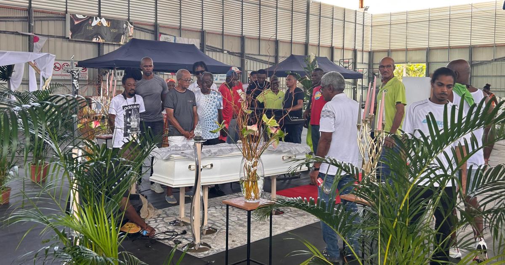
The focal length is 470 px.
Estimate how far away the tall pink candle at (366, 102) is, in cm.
300.6
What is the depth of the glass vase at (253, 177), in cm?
328.1
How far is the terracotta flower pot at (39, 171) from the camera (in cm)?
597.3
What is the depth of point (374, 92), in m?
2.922
